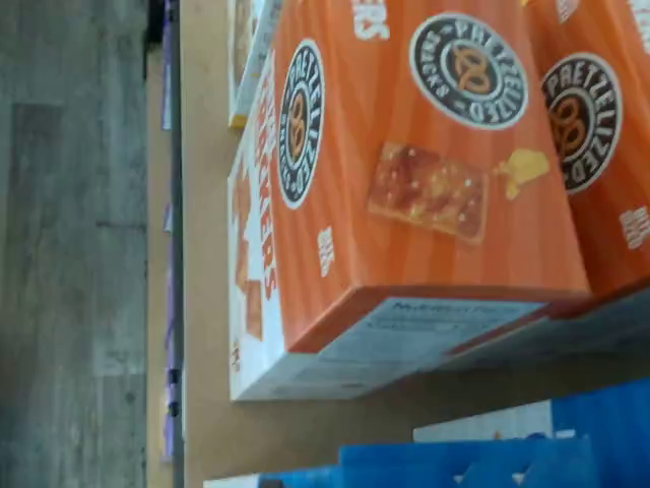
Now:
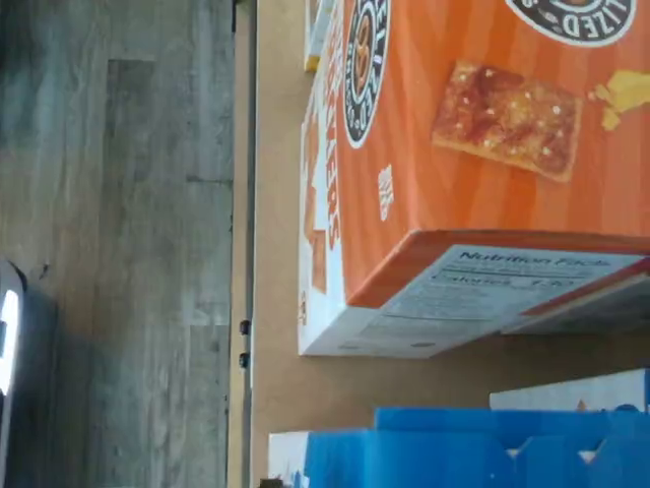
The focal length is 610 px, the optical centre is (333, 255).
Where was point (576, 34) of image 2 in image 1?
[480, 118]
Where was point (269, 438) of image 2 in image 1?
[204, 486]
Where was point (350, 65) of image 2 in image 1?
[284, 134]
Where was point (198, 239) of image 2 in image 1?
[110, 286]
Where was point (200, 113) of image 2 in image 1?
[111, 158]
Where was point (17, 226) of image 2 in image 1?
out of view
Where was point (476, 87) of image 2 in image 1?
[402, 164]
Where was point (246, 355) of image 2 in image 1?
[176, 404]
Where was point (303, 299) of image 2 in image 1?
[235, 346]
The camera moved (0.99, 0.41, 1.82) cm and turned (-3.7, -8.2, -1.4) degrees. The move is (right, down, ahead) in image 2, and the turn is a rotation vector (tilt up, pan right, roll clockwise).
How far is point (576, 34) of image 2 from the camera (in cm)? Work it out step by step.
Same point in image 1: (480, 118)
Lens distortion: small
Corrected for the turn = (480, 118) rotated by (3.7, 8.2, 1.4) degrees = (584, 73)
Disparity in y = 73 − 34 = 39 px
Pixels from centre = 73 − 255 = -182 px
Depth = (focal length × move down − pixels from centre × move ahead) ÷ disparity = (610 × 0.41 − (-182) × 1.82) ÷ 39 = (250.1 − (-331.24)) ÷ 39 = 581.34 ÷ 39 = 14.9 cm
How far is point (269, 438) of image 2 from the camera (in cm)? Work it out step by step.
Same point in image 1: (204, 486)
Lens distortion: small
Corrected for the turn = (204, 486) rotated by (3.7, 8.2, 1.4) degrees = (290, 436)
Disparity in x = 290 − 269 = 21 px
Pixels from centre = 290 − 333 = -43 px
Depth = (focal length × move right − pixels from centre × move ahead) ÷ disparity = (610 × 0.99 − (-43) × 1.82) ÷ 21 = (603.9 − (-78.26)) ÷ 21 = 682.16 ÷ 21 = 32.5 cm
